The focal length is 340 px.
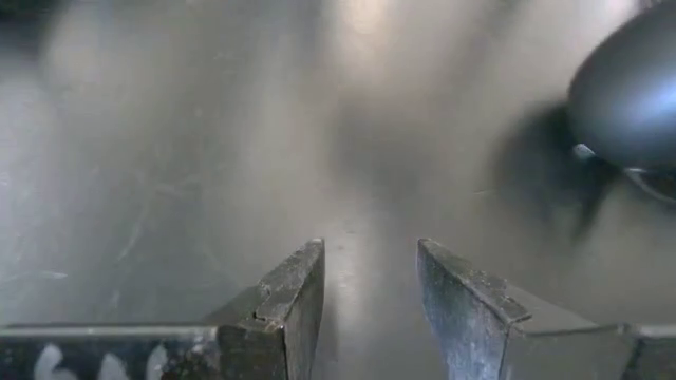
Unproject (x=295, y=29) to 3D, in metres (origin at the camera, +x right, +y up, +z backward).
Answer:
(-0.035, 0.127, -0.262)

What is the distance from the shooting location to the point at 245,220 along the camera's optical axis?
0.209m

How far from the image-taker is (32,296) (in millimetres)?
179

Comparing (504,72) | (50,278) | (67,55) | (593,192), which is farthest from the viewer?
(504,72)

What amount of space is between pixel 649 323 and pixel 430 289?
232 mm

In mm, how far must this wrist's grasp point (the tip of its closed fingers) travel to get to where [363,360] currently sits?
113

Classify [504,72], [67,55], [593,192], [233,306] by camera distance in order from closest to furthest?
[233,306]
[67,55]
[593,192]
[504,72]

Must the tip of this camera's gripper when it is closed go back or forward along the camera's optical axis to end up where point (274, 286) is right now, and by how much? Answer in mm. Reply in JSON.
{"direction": "back", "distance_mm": 37}

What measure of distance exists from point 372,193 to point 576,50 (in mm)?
239

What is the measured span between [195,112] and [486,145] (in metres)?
0.207

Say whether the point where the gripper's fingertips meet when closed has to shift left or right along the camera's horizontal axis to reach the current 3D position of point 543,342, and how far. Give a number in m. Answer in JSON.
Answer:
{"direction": "right", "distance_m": 0.019}

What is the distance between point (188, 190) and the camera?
0.210 meters

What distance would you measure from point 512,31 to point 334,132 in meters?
0.194

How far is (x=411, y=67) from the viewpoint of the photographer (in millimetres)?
267

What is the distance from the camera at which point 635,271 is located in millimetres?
237

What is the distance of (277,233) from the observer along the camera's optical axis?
209mm

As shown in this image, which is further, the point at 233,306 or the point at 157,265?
the point at 157,265

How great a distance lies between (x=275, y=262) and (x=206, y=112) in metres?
0.111

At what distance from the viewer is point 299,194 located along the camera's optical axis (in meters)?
0.219

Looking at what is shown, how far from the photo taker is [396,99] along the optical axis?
25.4 centimetres

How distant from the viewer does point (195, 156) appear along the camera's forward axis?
218mm

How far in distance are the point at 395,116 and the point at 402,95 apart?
2.0cm

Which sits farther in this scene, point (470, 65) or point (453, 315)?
point (470, 65)

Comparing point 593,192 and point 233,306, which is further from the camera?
point 593,192

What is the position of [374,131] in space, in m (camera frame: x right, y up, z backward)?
(0.024, 0.044, -0.243)

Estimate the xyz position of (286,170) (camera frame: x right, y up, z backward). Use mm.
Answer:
(-35, 15, -223)

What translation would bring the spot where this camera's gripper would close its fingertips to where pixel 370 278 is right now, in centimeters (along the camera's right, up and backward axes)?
(0.8, -3.3, -9.9)
